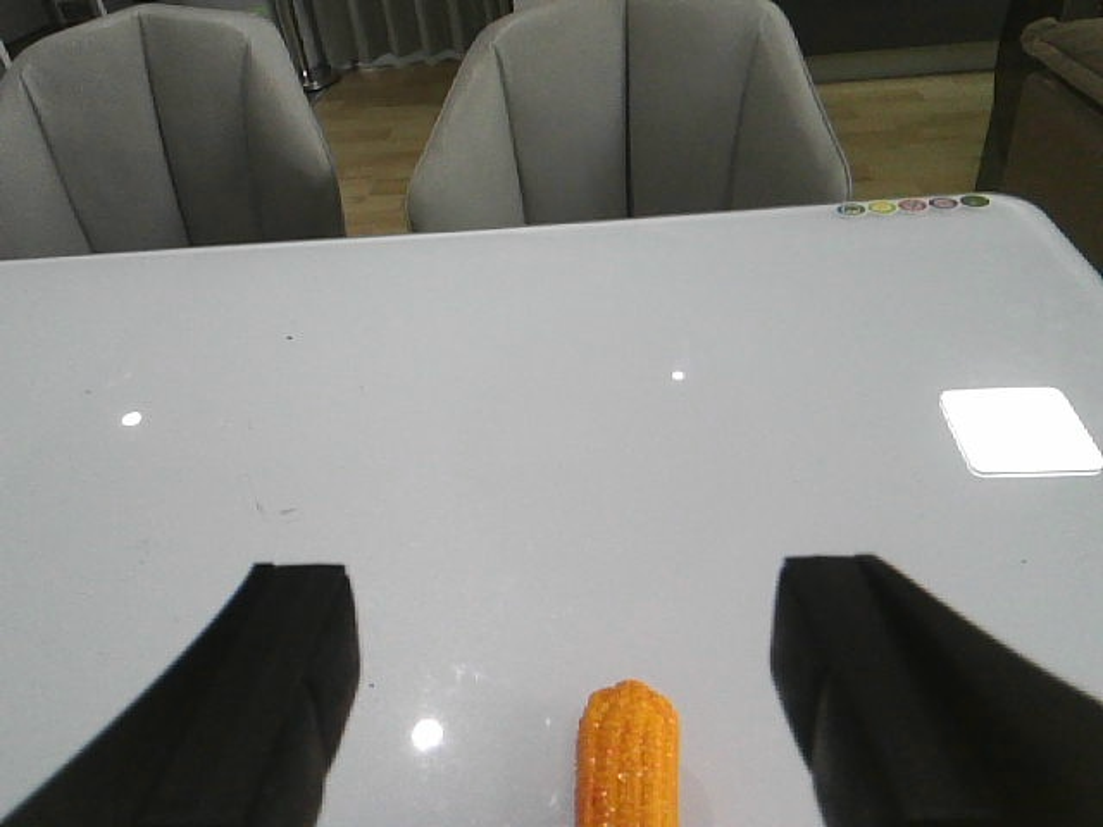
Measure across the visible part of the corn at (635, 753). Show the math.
Real size ≈ 4.3 cm
Edges: (578, 753), (678, 753)
Size in the image = 678 − 578 = 100 px
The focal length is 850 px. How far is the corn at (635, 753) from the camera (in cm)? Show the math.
Distance = focal length × real size ÷ size in the image = 850 × 4.3 ÷ 100 = 36.5 cm
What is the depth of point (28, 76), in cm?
108.5
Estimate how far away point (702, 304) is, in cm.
71.4
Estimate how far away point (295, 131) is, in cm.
104.9
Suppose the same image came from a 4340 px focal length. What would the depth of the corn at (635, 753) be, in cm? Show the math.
Distance = focal length × real size ÷ size in the image = 4340 × 4.3 ÷ 100 = 186.6 cm
